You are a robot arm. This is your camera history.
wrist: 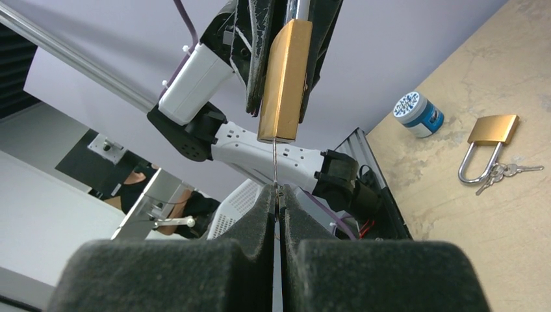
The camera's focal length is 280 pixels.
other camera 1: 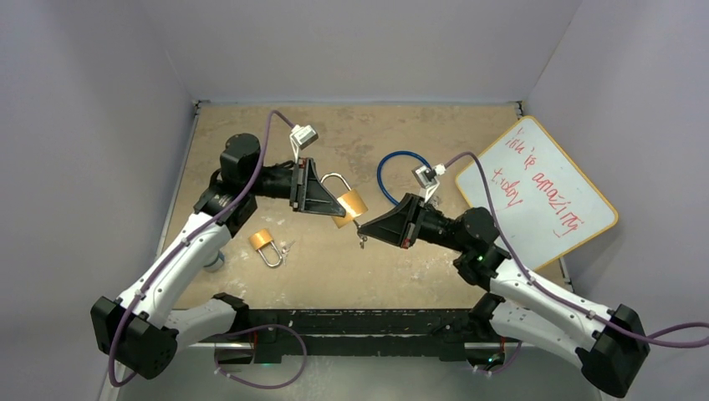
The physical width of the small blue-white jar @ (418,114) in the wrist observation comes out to 2.4 inches.
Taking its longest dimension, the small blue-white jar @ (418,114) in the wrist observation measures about 3.6 inches.
